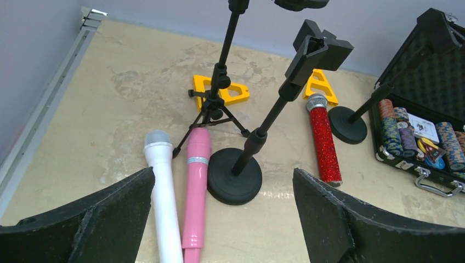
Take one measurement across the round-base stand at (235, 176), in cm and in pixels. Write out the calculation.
True size ≈ 10.2 cm
Endpoints: (207, 175), (262, 177)
Size in pixels = √((262 - 207)² + (177 - 175)²) = 55 px
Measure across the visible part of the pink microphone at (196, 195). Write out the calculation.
True size ≈ 3.1 cm
Endpoints: (186, 195), (205, 195)
Size in pixels = 205 - 186 = 19 px
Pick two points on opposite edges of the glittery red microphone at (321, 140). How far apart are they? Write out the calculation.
True size ≈ 3.8 cm
Endpoints: (314, 142), (332, 139)
Size in pixels = √((332 - 314)² + (142 - 139)²) = 18 px
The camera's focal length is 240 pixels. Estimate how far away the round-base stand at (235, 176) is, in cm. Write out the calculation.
Depth = focal length × true size / size in pixels = 240 × 10.2 / 55 = 44.5 cm
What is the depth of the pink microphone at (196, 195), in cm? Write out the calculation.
Depth = focal length × true size / size in pixels = 240 × 3.1 / 19 = 39.2 cm
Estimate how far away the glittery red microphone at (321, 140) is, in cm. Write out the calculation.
Depth = focal length × true size / size in pixels = 240 × 3.8 / 18 = 50.7 cm
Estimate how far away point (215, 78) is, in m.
0.35
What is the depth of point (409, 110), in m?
0.66
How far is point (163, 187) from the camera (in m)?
0.36
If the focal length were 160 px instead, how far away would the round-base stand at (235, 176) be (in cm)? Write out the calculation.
Depth = focal length × true size / size in pixels = 160 × 10.2 / 55 = 29.7 cm
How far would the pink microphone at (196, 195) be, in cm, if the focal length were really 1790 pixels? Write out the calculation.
Depth = focal length × true size / size in pixels = 1790 × 3.1 / 19 = 292.1 cm
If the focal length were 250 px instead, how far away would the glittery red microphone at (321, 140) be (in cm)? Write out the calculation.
Depth = focal length × true size / size in pixels = 250 × 3.8 / 18 = 52.8 cm
